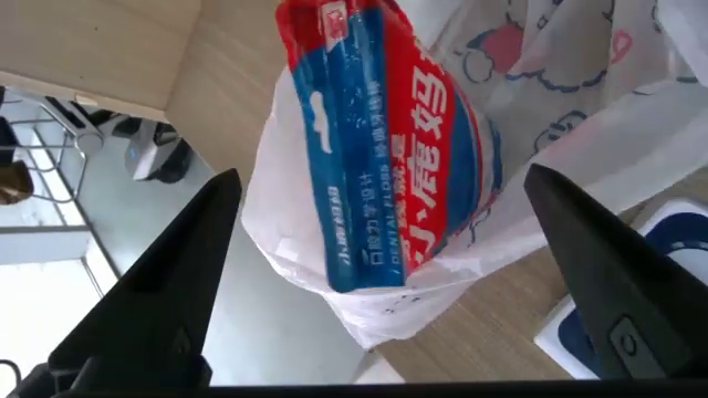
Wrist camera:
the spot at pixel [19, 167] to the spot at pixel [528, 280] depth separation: 81.8 inches
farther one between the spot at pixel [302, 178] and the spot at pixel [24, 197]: The spot at pixel [24, 197]
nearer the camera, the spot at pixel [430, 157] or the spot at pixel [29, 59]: The spot at pixel [430, 157]
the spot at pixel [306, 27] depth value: 6.3 inches
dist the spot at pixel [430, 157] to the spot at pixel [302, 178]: 4.9 inches
